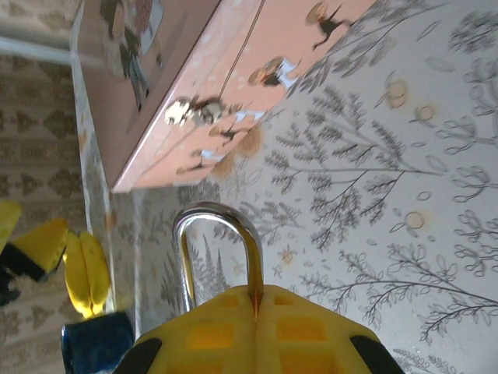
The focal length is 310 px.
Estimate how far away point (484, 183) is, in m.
0.135
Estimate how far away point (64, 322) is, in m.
0.662
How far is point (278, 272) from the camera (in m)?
0.234
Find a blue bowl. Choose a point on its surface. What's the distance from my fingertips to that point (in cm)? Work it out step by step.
Where the fingertips would meet: pixel (255, 302), depth ≈ 9.3 cm
Blue bowl: pixel (96, 343), depth ≈ 44.0 cm
Ahead = object depth - fingertip depth = 44.0 - 9.3 = 34.7 cm
Right of the fingertips ≈ -22.8 cm
Down from the fingertips ≈ 19.3 cm
Straight-line distance = sqrt(ahead^2 + right^2 + down^2) = sqrt(34.7^2 + (-22.8)^2 + 19.3^2) = 45.8 cm
